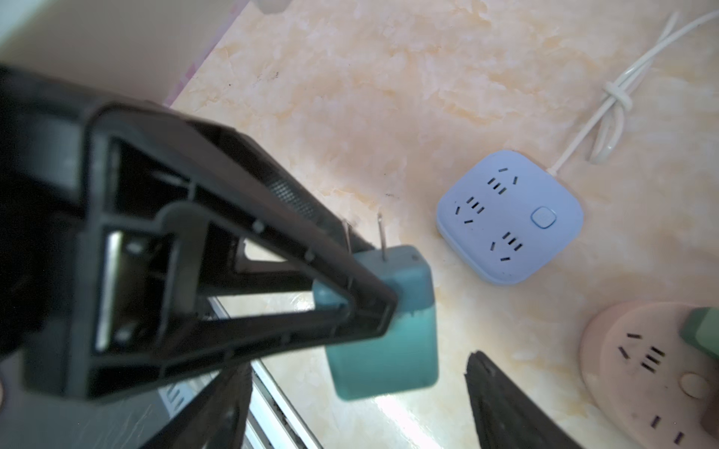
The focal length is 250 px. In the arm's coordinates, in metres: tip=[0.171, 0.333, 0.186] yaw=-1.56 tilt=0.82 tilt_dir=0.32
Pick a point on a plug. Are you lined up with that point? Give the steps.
Plug: at (389, 349)
Going straight down, the gripper lands at: (354, 369)
Error right in the picture ~ 0.014 m
Error up in the picture ~ 0.008 m
Picture right, in the arm's axes = (cos(yaw), sin(yaw)) = (cos(-1.56), sin(-1.56)) = (0.011, -1.000)
Picture up, in the arm's axes = (-sin(yaw), cos(yaw)) = (1.000, 0.011)
Move = error right * picture right + error up * picture up = 0.014 * (0.011, -1.000) + 0.008 * (1.000, 0.011) = (0.008, -0.014) m
New position = tip + move = (0.171, 0.333) + (0.008, -0.014) = (0.179, 0.319) m
Distance to move = sqrt(0.008**2 + (-0.014)**2) = 0.016 m
Lined up (within 0.02 m)? 0.016 < 0.02, so yes
